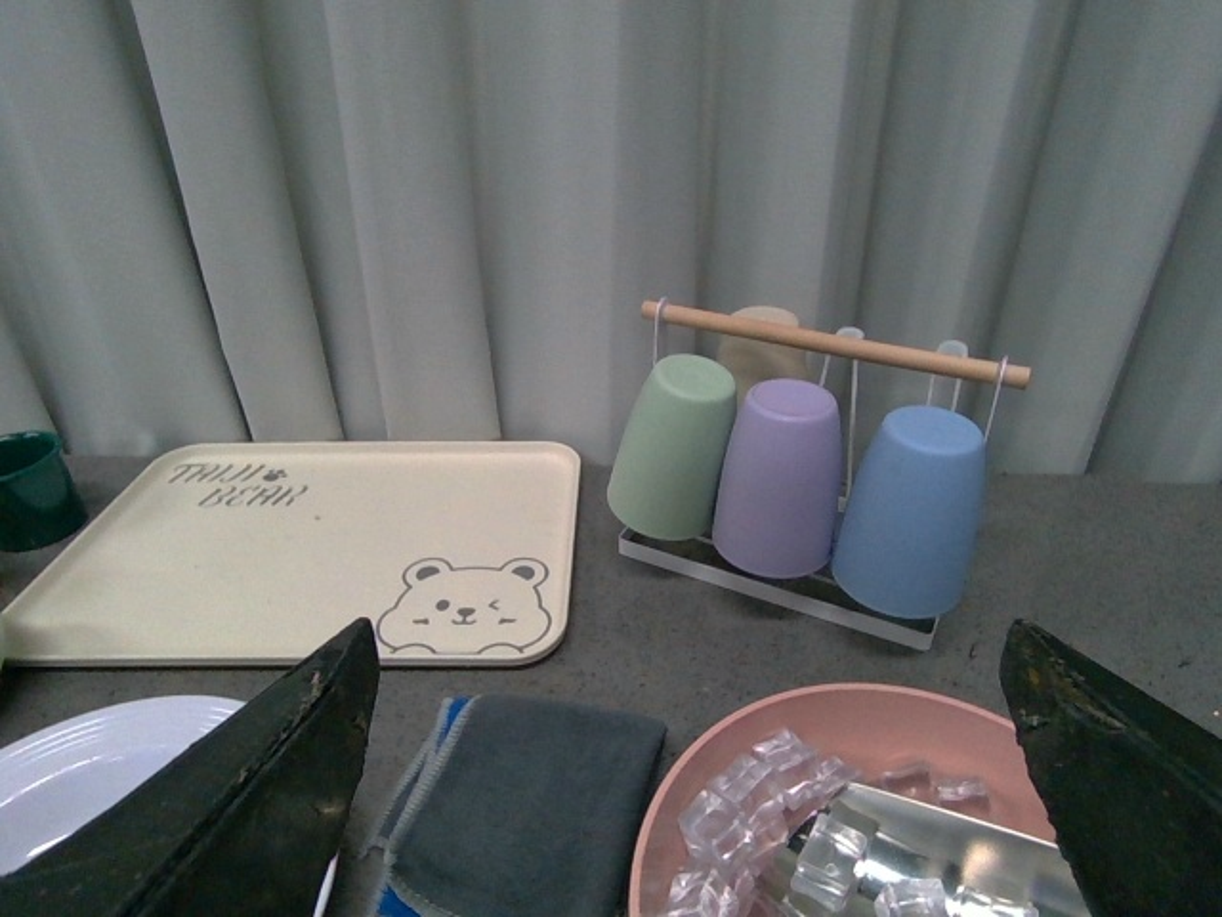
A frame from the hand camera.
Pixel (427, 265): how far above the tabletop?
7.6 inches.

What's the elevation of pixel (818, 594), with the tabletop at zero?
0.8 inches.

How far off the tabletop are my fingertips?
11.2 inches.

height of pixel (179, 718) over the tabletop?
0.9 inches.

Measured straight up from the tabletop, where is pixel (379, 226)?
8.8 inches.

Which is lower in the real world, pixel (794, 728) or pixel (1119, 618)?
Pixel (1119, 618).

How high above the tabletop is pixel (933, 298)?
6.3 inches.

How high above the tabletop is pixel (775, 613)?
0.0 inches.

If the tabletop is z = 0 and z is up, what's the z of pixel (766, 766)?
3.2 inches.

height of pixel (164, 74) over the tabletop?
13.0 inches.

